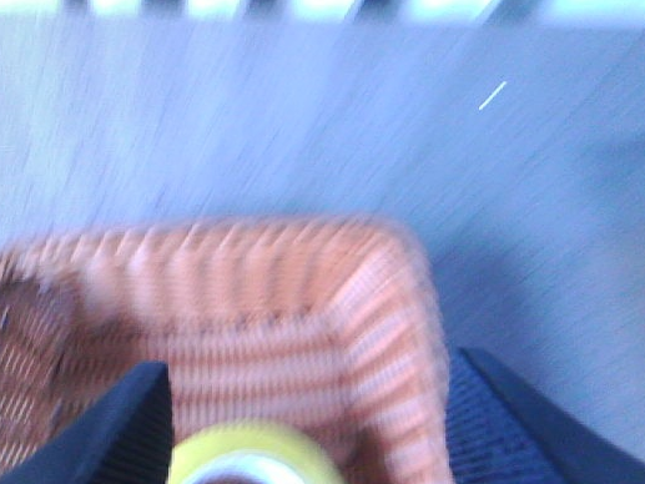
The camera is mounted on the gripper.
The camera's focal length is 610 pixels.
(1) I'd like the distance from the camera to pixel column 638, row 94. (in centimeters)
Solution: Estimated at 56.1 centimeters.
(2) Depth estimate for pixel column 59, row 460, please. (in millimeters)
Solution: Looks like 73 millimeters.
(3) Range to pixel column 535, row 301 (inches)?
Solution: The depth is 17.9 inches.
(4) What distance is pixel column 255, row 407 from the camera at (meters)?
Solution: I'd estimate 0.373 meters.
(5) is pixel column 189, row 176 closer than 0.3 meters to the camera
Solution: no
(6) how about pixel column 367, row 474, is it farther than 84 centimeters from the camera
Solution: no
